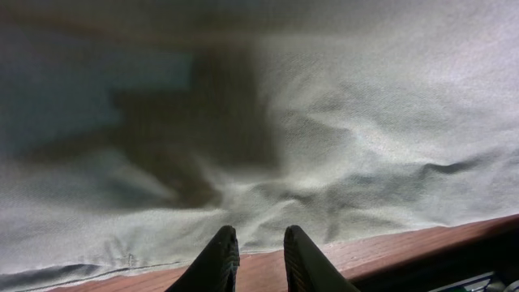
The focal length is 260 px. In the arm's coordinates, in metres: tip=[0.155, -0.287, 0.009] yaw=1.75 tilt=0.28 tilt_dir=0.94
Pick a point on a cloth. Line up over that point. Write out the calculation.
Cloth: pixel (260, 116)
Spot straight below the gripper: (251, 203)
Gap right in the image ≈ 0.003 m
Gap up in the image ≈ 0.041 m
Image right, in the arm's axes = (cos(yaw), sin(yaw)) = (cos(1.75), sin(1.75)) = (-0.178, 0.984)
Image up, in the arm's axes = (-sin(yaw), cos(yaw)) = (-0.984, -0.178)
Move = gap right * image right + gap up * image up = 0.003 * (-0.178, 0.984) + 0.041 * (-0.984, -0.178) = (-0.041, -0.004) m
Target = tip + move = (0.155, -0.287) + (-0.041, -0.004) = (0.114, -0.291) m
Distance to move = sqrt((-0.041)^2 + (-0.004)^2) = 0.041 m
Lined up before the move (within 0.02 m)? 0.041 >= 0.02, so no
